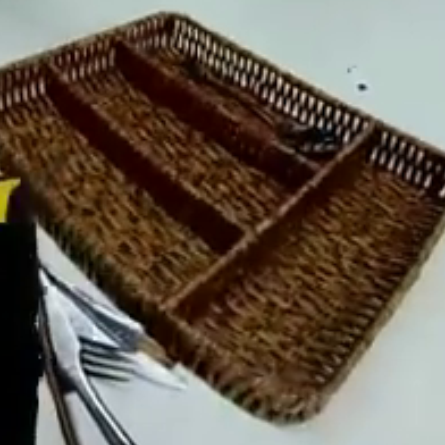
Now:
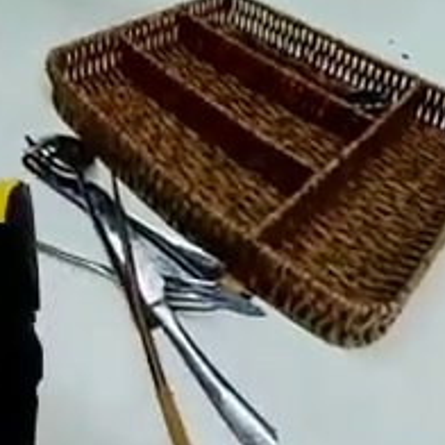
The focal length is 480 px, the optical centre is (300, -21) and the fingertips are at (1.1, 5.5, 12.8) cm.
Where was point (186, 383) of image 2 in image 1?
out of view
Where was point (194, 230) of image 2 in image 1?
[112, 289]
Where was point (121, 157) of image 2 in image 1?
[40, 201]
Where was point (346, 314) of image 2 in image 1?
[271, 398]
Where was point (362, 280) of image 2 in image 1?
[297, 350]
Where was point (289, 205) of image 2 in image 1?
[212, 271]
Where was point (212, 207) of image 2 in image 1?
[128, 269]
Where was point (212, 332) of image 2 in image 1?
[129, 402]
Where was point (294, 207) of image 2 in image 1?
[220, 271]
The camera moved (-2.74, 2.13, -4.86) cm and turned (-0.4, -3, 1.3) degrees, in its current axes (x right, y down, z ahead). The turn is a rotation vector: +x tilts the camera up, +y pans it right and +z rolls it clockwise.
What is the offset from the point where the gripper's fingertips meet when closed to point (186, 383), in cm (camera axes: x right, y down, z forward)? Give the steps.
Match in image 1: out of view, so can't triangulate
Depth by eye ≈ 19.0 cm
Right of the camera ≈ -6.4 cm
Down from the camera ≈ 22.5 cm
From the fingertips = (right, down, depth) - fingertips = (-6.4, 22.5, 19.0) - (1.1, 5.5, 12.8) = (-7.5, 17.0, 6.2) cm
Is that point where the fingertips would close? no
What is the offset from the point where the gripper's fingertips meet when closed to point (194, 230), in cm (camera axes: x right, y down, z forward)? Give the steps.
Match in image 1: (112, 289)
Lens distortion: too large to triangulate
Depth by eye ≈ 29.0 cm
Right of the camera ≈ -7.2 cm
Down from the camera ≈ 17.2 cm
From the fingertips = (right, down, depth) - fingertips = (-7.2, 17.2, 29.0) - (1.1, 5.5, 12.8) = (-8.3, 11.7, 16.2) cm
Is that point where the fingertips would close? no
